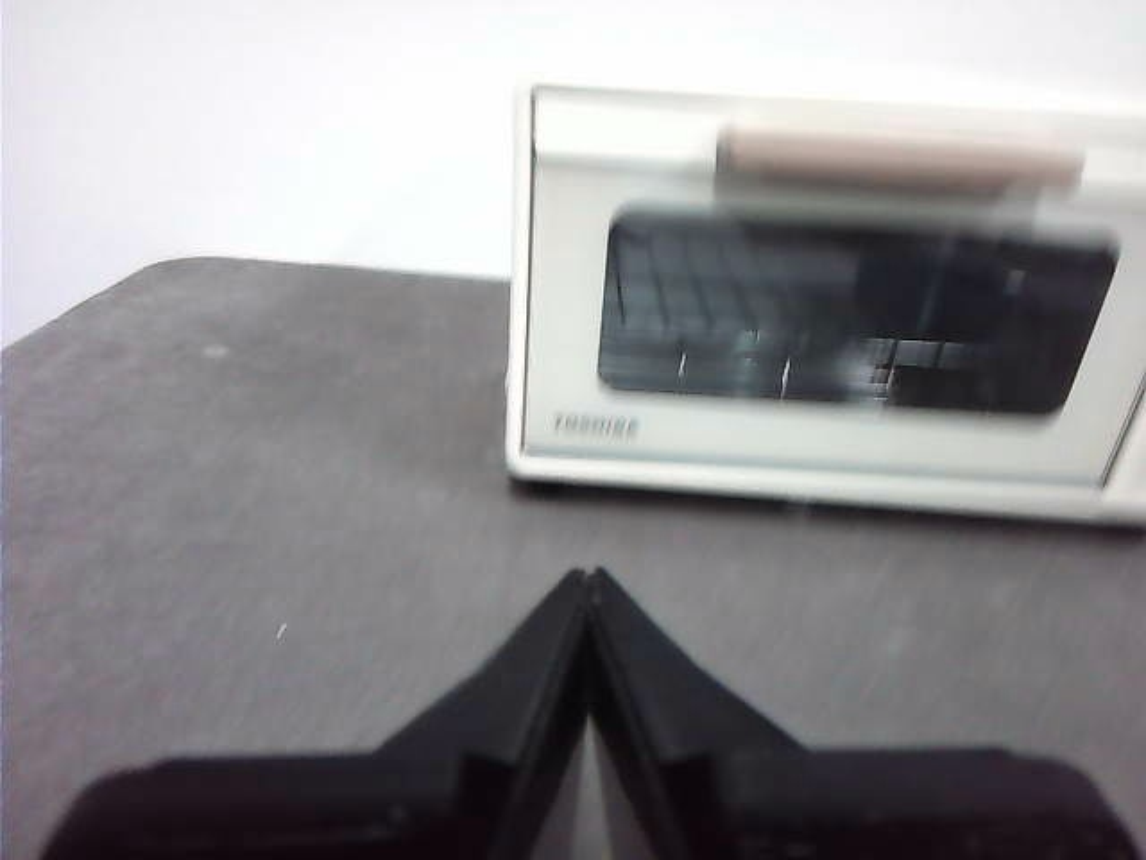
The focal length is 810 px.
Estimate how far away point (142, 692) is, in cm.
29.5
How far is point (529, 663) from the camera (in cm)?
9.7
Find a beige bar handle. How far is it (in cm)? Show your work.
Position in the image: (949, 165)
Opposite edges: (718, 148), (1078, 175)
Size in the image = sqrt((1078 - 718)**2 + (175 - 148)**2) = 361 px
Real size ~ 13.5 cm
Depth = focal length * real size / size in the image = 810 * 13.5 / 361 = 30.3 cm
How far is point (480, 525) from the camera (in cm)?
40.4
